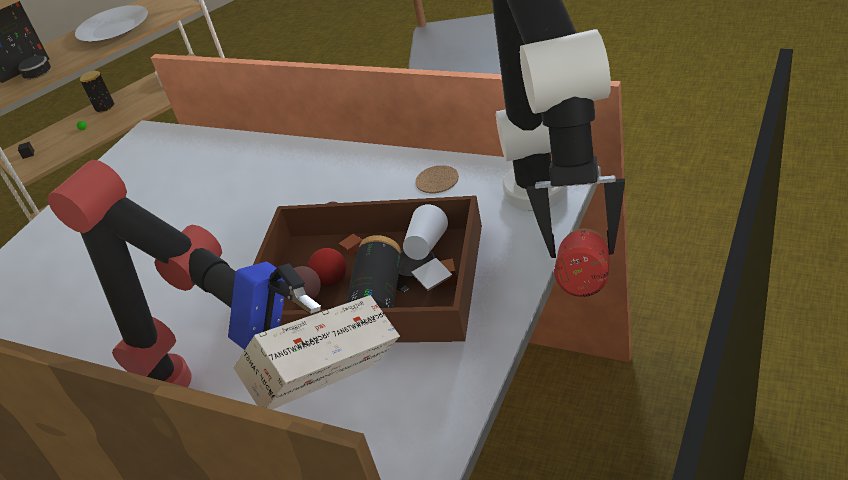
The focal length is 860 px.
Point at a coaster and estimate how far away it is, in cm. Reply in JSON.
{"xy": [437, 179], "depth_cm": 179.8}
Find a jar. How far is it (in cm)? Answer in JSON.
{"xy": [376, 271], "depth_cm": 147.9}
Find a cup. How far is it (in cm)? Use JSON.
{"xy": [424, 231], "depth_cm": 154.4}
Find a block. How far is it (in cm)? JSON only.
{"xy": [350, 244], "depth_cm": 165.9}
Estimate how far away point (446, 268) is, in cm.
152.7
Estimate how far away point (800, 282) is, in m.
2.387
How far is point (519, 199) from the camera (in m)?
1.658
